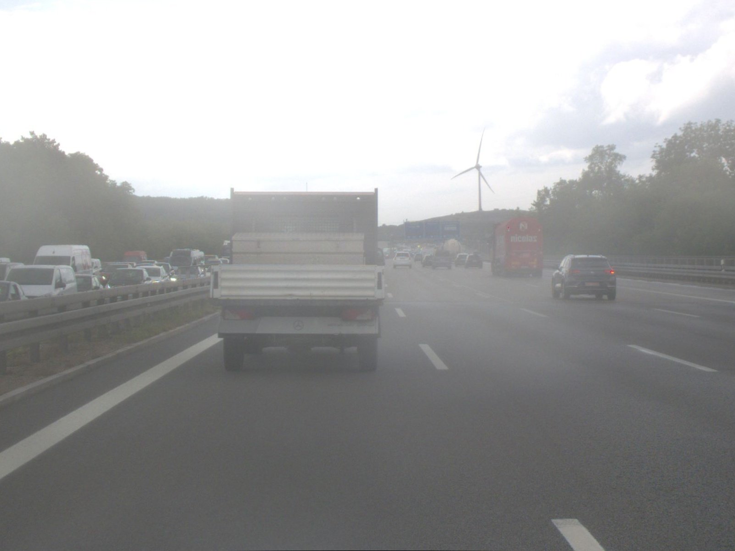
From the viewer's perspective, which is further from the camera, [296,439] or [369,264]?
[369,264]

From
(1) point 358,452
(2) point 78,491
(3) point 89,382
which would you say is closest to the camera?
(2) point 78,491

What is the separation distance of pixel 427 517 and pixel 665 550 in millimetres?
1650

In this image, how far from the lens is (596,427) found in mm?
13680

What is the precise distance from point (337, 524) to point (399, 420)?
5518mm

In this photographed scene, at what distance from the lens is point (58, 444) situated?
487 inches

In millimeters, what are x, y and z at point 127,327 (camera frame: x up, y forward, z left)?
(-898, 27564, 4197)

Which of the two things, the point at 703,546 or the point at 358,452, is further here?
the point at 358,452

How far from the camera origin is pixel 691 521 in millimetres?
8964

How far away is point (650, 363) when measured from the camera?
21.7m

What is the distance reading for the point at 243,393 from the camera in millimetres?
17183

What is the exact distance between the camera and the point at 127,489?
1015cm

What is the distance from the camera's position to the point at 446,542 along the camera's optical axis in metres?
8.22

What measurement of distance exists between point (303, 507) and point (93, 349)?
47.7 feet

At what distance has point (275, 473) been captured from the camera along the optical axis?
10742 mm

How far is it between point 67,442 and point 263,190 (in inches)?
312

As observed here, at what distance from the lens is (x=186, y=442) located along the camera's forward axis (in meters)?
12.6

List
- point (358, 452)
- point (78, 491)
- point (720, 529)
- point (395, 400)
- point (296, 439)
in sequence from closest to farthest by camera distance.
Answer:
1. point (720, 529)
2. point (78, 491)
3. point (358, 452)
4. point (296, 439)
5. point (395, 400)

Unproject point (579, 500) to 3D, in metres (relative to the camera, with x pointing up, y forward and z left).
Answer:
(-1.36, 9.58, -1.29)

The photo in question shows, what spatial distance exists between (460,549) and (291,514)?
141 centimetres

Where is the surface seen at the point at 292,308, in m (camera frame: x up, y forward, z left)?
(-0.36, 17.35, 0.82)

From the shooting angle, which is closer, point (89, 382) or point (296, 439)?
point (296, 439)

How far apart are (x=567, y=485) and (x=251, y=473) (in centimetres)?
213
